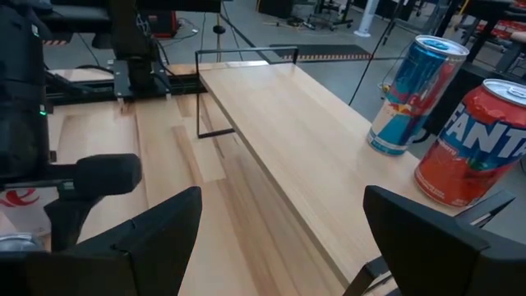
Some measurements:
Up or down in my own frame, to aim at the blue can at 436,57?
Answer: In the picture, up.
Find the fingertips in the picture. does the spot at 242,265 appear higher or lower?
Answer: In the picture, the spot at 242,265 appears lower than the fingertips.
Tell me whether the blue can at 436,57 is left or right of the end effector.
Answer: Right, judging by the image.
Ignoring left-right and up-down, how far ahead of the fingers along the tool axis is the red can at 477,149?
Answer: 12.8 cm from the fingertips.
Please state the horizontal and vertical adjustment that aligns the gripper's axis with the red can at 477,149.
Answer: It's 18.5 cm to the right and 2.7 cm down.
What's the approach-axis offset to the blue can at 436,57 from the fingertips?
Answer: Something like 18.3 cm.
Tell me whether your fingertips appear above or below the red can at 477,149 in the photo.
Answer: In the photo, the fingertips are below the red can at 477,149.
